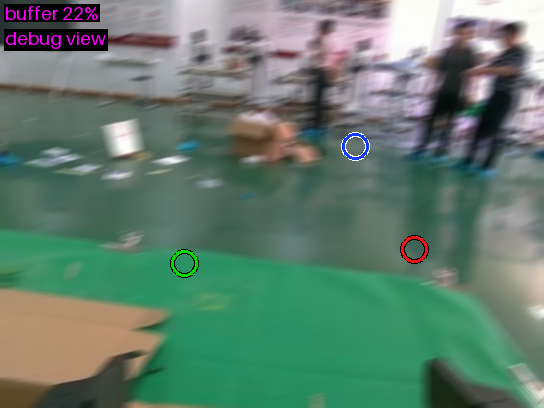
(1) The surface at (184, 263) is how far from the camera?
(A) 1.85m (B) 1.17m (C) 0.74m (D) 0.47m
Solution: (C) 0.74m
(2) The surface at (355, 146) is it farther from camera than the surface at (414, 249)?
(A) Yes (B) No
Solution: (A) Yes
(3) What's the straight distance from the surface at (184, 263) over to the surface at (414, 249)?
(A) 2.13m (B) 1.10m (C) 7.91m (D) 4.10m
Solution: (A) 2.13m
